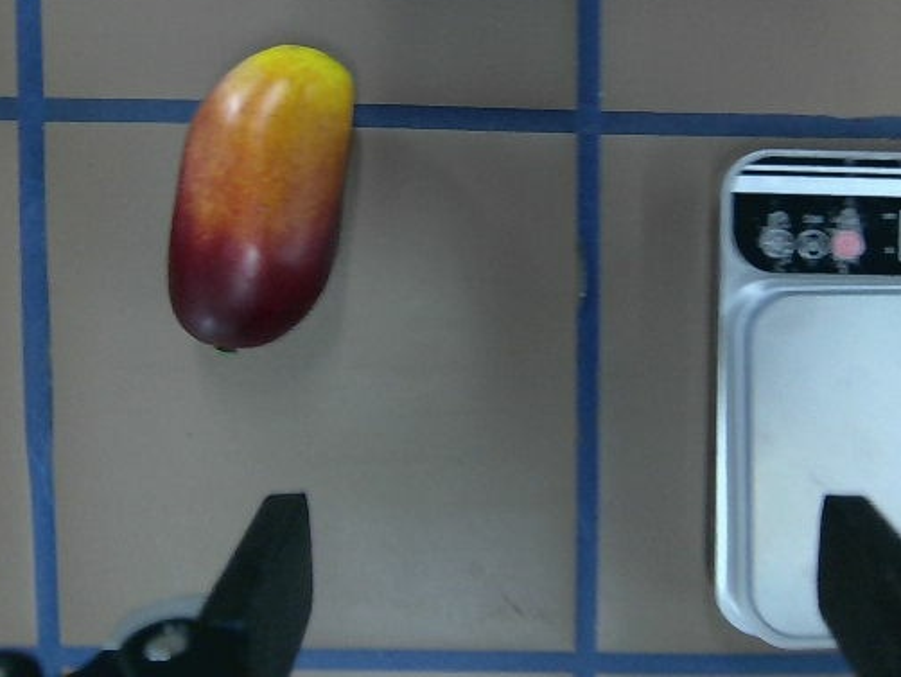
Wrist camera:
Prompt: How far forward is the scale at 885,281, measured from the fingertips along where the gripper points?
(A) 16 inches
(B) 8 inches
(C) 30 inches
Response: B

Prompt: Relative to my fingertips, how far to the side is the scale at 885,281?
(A) left by 6 inches
(B) right by 6 inches
Response: B

